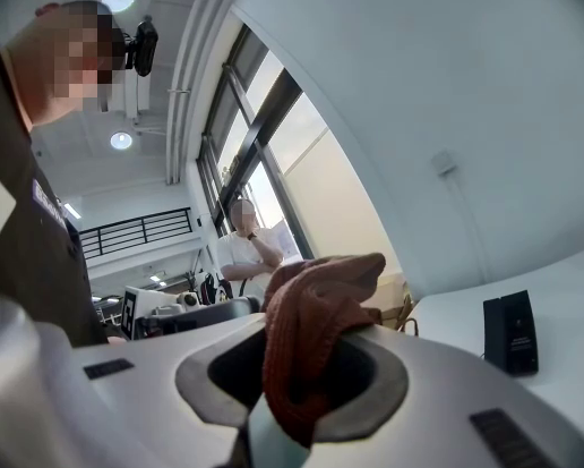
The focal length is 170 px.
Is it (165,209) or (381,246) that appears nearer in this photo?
(381,246)

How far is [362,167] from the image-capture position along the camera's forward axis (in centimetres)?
77.6

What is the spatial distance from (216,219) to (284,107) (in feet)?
8.772

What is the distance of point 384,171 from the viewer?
0.710 m

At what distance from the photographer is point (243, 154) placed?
6.536ft

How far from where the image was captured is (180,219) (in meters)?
4.191

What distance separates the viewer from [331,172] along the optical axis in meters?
1.310

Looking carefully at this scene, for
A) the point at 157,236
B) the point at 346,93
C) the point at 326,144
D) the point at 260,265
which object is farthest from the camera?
the point at 157,236

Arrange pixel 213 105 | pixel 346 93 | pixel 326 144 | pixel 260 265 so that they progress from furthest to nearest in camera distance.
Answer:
pixel 213 105
pixel 326 144
pixel 260 265
pixel 346 93

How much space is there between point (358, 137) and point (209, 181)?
3621 mm

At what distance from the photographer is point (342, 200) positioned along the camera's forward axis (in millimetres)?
1296

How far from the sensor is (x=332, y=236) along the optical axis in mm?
1453

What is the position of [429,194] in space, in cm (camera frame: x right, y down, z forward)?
(57.4, -16.3, 59.2)

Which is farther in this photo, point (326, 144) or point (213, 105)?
point (213, 105)

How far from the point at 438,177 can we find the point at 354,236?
78.6cm

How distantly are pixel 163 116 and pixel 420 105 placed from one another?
15.735ft

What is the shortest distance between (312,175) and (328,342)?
59.14 inches

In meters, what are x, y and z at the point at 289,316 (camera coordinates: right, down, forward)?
(-0.001, 0.042, 0.082)

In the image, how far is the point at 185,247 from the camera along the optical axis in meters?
3.997

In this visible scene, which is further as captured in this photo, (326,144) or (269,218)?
(269,218)

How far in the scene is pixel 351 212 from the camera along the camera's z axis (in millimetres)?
1262

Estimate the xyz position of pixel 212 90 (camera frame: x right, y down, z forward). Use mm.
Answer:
(-1469, -2635, 2405)

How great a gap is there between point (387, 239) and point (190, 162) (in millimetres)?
4718
